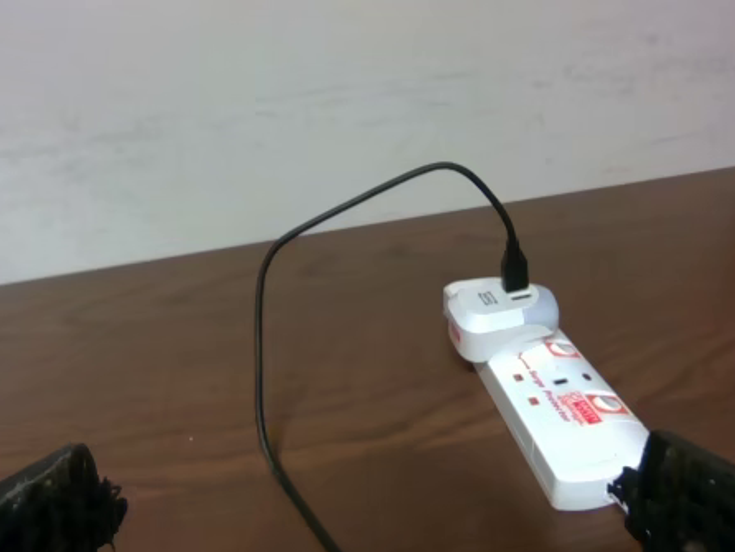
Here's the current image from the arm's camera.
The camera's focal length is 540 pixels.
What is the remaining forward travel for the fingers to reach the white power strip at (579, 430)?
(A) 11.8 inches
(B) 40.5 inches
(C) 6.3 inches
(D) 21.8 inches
(C) 6.3 inches
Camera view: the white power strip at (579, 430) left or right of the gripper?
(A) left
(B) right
(B) right
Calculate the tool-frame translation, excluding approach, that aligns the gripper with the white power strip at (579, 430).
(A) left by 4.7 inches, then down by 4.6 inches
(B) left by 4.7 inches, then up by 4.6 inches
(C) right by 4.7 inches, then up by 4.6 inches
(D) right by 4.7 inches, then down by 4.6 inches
(D) right by 4.7 inches, then down by 4.6 inches
